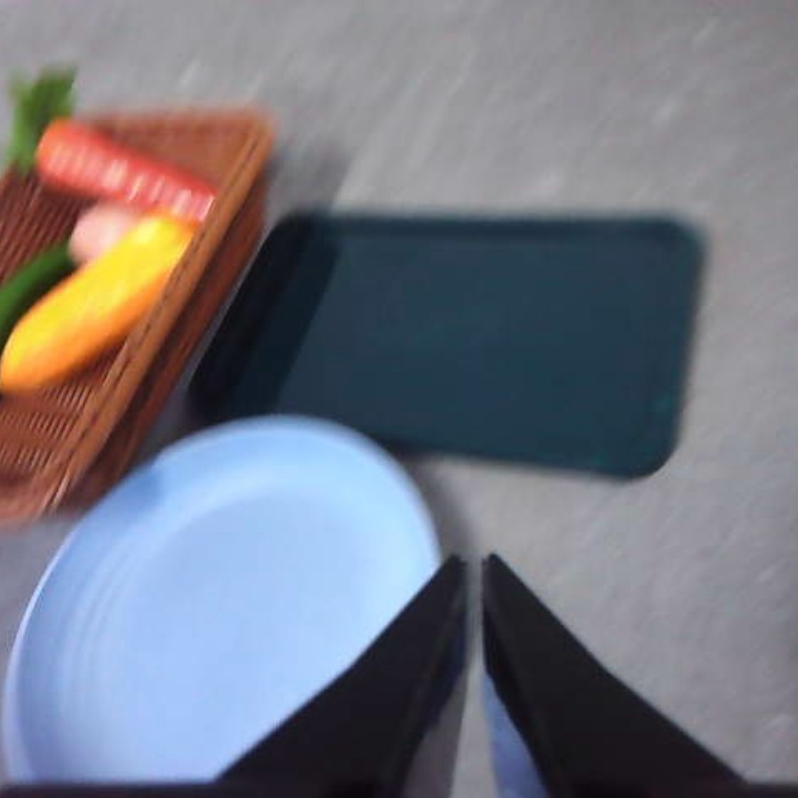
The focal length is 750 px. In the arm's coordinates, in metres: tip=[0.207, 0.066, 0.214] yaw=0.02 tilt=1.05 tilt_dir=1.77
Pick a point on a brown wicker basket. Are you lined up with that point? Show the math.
Brown wicker basket: pixel (19, 456)
Where the gripper would land, going straight down: (624, 791)
Offset right in the image ≈ -0.313 m
Offset up in the image ≈ 0.176 m
Image right, in the arm's axes = (cos(yaw), sin(yaw)) = (cos(0.02), sin(0.02)) = (1.000, 0.020)
Image up, in the arm's axes = (-sin(yaw), cos(yaw)) = (-0.020, 1.000)
Move = offset right × image right + offset up × image up = -0.313 × (1.000, 0.020) + 0.176 × (-0.020, 1.000) = (-0.317, 0.170) m
New position = tip + move = (0.207, 0.066) + (-0.317, 0.170) = (-0.110, 0.236) m
Length of the move = √((-0.317)² + 0.170²) = 0.360 m
Lined up (within 0.02 m)? 0.360 ≥ 0.02, so no
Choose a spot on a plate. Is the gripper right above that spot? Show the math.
Plate: pixel (236, 572)
Where the gripper would land, going straight down: (624, 791)
Offset right in the image ≈ -0.170 m
Offset up in the image ≈ 0.097 m
Image right, in the arm's axes = (cos(yaw), sin(yaw)) = (cos(0.02), sin(0.02)) = (1.000, 0.020)
Image up, in the arm's axes = (-sin(yaw), cos(yaw)) = (-0.020, 1.000)
Move = offset right × image right + offset up × image up = -0.170 × (1.000, 0.020) + 0.097 × (-0.020, 1.000) = (-0.172, 0.094) m
New position = tip + move = (0.207, 0.066) + (-0.172, 0.094) = (0.035, 0.160) m
Length of the move = √((-0.172)² + 0.094²) = 0.196 m
Lined up (within 0.02 m)? 0.196 ≥ 0.02, so no
